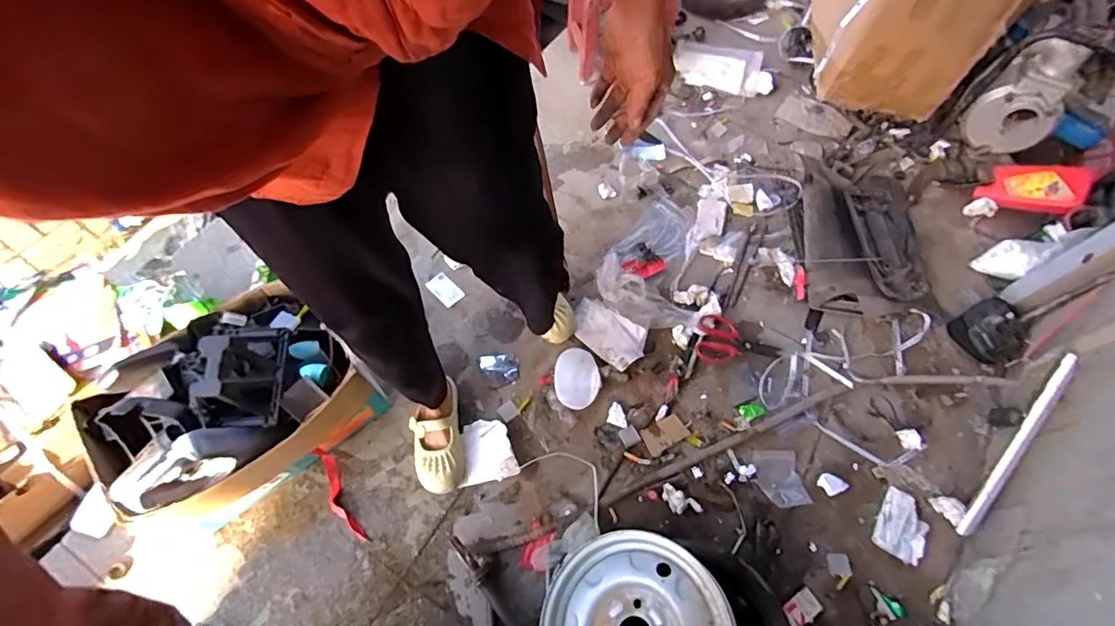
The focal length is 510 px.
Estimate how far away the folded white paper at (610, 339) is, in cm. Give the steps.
Edge pixels: (575, 312), (644, 355)
Actual size parallel to the image plane ≈ 19.1 cm
Size in pixels = √((644 - 575)² + (355 - 312)²) = 81 px
Distance from the camera = focal length × actual size / size in pixels = 510 × 19.1 / 81 = 120.3 cm
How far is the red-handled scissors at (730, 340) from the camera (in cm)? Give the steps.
Edge pixels: (694, 350), (781, 350)
Actual size parallel to the image plane ≈ 20.4 cm
Size in pixels = 781 - 694 = 87 px
Distance from the camera = focal length × actual size / size in pixels = 510 × 20.4 / 87 = 119.6 cm
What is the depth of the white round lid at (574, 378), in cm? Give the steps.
Edge pixels: (576, 347), (576, 410)
Actual size parallel to the image plane ≈ 14.1 cm
Size in pixels = 410 - 347 = 63 px
Distance from the camera = focal length × actual size / size in pixels = 510 × 14.1 / 63 = 114.1 cm
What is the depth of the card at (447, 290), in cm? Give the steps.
Edge pixels: (432, 277), (457, 302)
Actual size parallel to the image plane ≈ 8.6 cm
Size in pixels = √((457 - 432)² + (302 - 277)²) = 35 px
Distance from the camera = focal length × actual size / size in pixels = 510 × 8.6 / 35 = 125.3 cm
